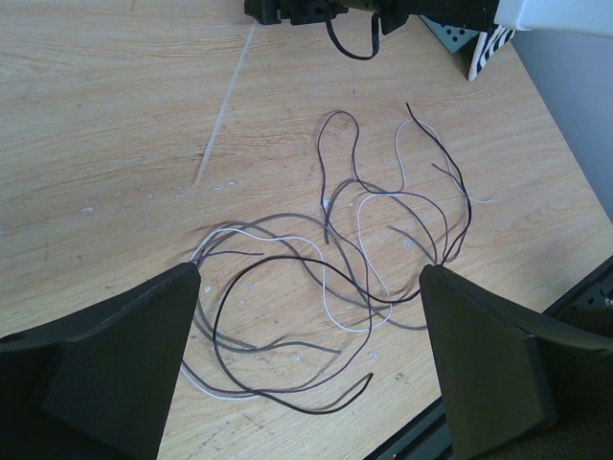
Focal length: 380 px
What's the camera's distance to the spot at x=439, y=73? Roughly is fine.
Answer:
23 in
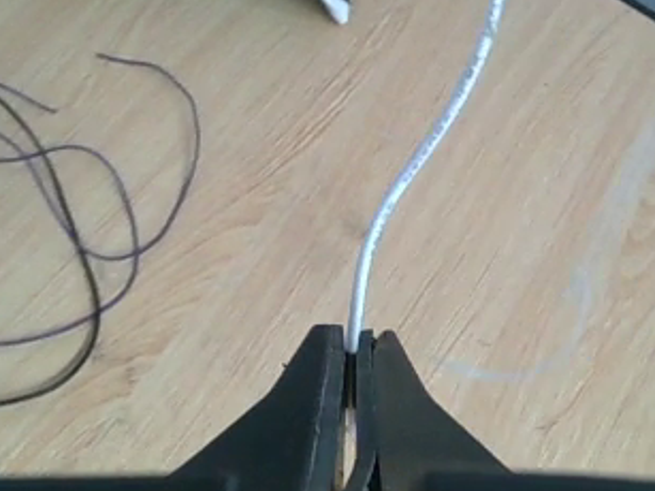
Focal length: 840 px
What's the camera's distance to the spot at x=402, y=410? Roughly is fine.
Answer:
4 in
